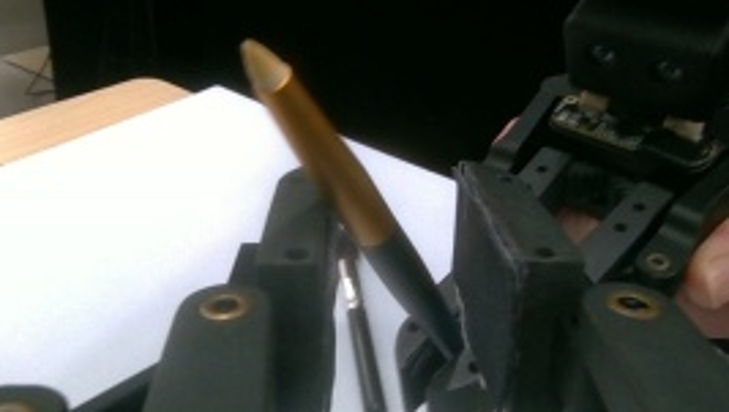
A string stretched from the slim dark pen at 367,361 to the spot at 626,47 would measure 219 millimeters.
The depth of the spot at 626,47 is 169 millimeters.
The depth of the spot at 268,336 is 65 millimeters.
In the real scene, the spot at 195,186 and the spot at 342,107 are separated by 764 millimeters, point to point.
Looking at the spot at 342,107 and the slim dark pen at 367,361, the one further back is the spot at 342,107.
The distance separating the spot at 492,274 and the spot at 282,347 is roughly 31 millimeters.
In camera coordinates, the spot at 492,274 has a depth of 86 millimeters.
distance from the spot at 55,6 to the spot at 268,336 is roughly 1431 millimeters
